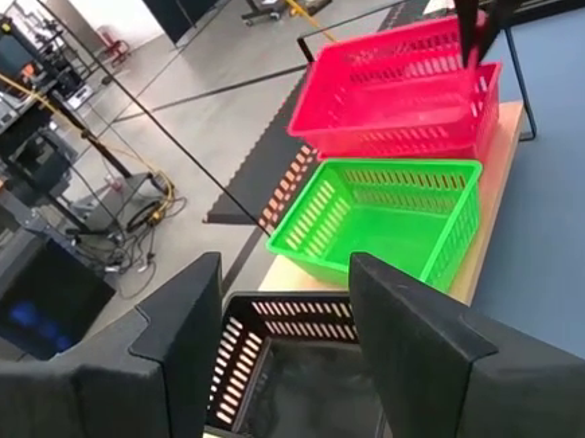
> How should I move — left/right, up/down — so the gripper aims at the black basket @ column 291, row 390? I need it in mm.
Right by 26 millimetres; down by 207 millimetres.
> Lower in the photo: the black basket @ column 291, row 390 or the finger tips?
The black basket @ column 291, row 390.
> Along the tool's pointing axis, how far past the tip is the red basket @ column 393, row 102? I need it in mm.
Approx. 368 millimetres.
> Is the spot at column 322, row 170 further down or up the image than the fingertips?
Up.
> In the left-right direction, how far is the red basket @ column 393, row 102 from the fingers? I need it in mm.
Right by 144 millimetres.
